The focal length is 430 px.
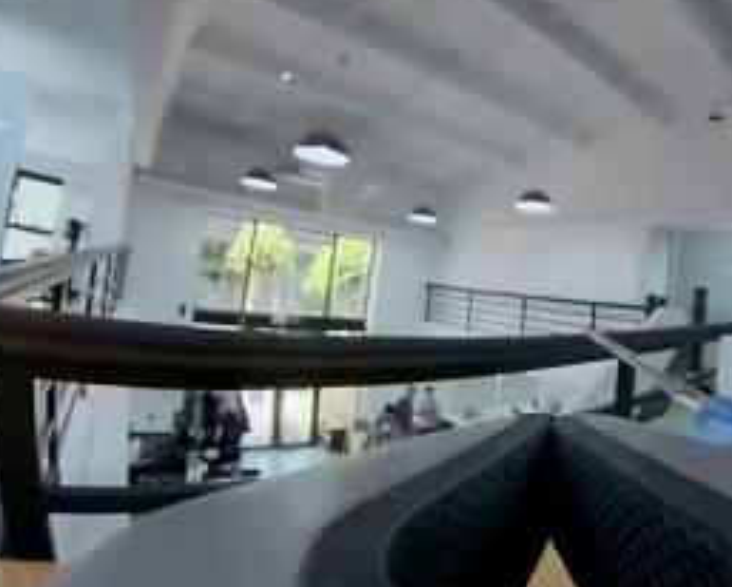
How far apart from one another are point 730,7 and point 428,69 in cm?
316.6

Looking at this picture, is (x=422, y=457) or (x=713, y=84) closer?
(x=422, y=457)

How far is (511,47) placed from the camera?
3841 mm

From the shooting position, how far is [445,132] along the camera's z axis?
5679mm

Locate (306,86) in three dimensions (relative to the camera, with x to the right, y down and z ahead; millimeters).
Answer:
(-837, -2424, 5025)

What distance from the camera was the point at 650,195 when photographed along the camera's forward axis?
177.64 inches

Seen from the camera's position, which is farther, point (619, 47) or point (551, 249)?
point (551, 249)

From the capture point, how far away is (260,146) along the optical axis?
6.582m

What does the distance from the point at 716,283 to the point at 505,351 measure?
200.59 inches

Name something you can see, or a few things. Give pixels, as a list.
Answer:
- scissors (727, 420)

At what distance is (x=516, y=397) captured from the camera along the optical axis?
6761mm

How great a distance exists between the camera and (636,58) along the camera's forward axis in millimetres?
3409

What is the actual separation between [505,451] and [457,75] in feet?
16.787

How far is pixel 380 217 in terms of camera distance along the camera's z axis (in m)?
6.876

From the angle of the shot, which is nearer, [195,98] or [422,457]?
[422,457]

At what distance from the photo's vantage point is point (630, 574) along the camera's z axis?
0.068 meters

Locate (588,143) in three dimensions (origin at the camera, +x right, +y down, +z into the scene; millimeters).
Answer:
(3034, -2086, 5211)

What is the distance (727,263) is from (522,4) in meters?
3.994
